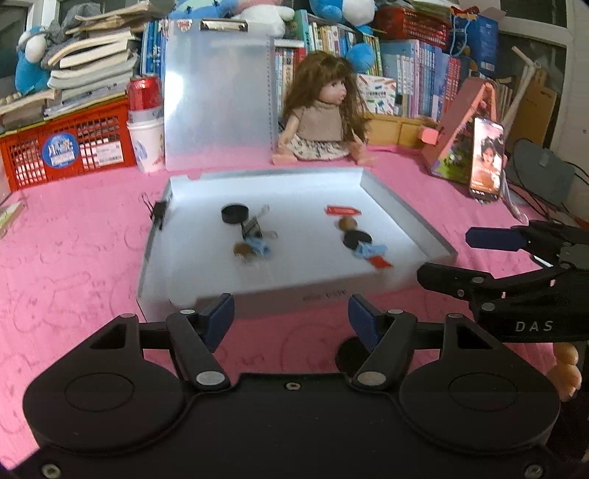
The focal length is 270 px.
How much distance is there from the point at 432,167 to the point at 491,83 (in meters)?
0.243

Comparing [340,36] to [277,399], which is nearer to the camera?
[277,399]

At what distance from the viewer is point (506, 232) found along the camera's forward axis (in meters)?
0.183

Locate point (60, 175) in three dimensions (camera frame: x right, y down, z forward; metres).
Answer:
(-0.518, -0.127, 0.441)

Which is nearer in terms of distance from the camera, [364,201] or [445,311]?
[445,311]

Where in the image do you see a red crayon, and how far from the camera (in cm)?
(342, 210), 35.8 cm

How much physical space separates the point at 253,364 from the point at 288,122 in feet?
1.574

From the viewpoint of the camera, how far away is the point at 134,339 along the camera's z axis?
2.77 inches

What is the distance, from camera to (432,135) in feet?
1.750

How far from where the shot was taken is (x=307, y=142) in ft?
1.818

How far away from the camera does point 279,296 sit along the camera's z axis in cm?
20.8

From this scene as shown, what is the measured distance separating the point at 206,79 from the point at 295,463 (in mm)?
571

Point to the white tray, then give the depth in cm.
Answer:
[405,217], 33.8 cm

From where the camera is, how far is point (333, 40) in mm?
556

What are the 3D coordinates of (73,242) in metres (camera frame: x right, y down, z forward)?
(-0.285, 0.013, 0.274)

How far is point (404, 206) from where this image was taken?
340mm

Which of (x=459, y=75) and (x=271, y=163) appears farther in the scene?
(x=459, y=75)

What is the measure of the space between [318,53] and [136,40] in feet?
1.219

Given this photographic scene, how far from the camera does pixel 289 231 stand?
0.324m
